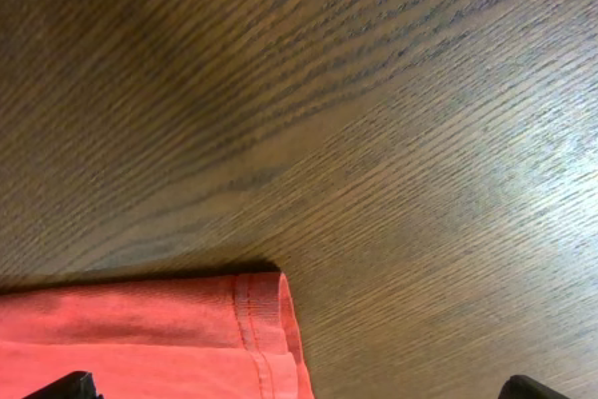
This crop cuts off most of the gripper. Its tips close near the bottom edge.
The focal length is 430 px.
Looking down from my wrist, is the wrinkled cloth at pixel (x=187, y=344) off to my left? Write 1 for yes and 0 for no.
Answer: 1
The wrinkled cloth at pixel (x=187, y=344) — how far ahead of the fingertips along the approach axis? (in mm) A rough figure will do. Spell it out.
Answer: ninety-two millimetres
